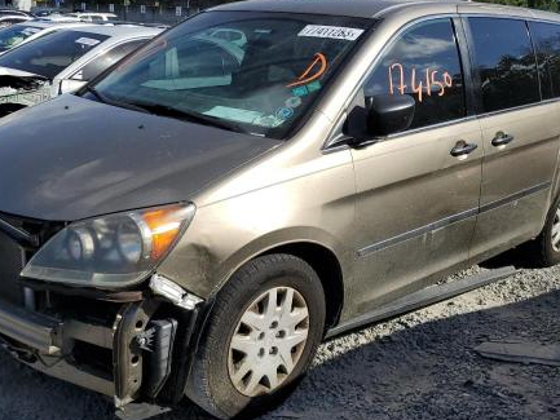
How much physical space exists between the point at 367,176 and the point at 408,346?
1168 millimetres

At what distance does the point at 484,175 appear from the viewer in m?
3.97

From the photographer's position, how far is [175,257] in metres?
2.59

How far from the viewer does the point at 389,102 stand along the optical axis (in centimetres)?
317

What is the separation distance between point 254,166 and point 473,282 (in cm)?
210

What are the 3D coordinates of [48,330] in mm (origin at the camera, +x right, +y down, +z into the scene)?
(-854, 444, 2554)

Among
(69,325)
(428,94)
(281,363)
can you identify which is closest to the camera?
(69,325)

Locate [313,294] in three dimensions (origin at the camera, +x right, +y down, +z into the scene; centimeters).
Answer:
(15, 37, 311)

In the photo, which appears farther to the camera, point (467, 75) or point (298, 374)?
point (467, 75)

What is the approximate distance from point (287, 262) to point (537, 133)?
7.45ft

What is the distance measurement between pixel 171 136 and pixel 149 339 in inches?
38.7

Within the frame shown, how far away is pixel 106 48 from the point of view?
699cm

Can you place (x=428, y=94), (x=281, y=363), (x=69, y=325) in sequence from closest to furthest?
(x=69, y=325)
(x=281, y=363)
(x=428, y=94)

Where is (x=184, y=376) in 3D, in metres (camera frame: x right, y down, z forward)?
(-0.37, 0.65, 2.69)

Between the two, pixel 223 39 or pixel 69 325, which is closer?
pixel 69 325

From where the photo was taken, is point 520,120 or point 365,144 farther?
point 520,120

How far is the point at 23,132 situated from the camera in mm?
3339

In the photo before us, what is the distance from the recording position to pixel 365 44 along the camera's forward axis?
3.41 metres

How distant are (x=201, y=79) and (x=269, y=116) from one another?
2.17 feet

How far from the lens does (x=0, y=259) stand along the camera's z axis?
2.81 meters

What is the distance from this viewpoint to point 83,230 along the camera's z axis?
2565 millimetres

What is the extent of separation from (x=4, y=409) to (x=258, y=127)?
1689mm

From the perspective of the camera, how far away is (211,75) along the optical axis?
3.69 metres
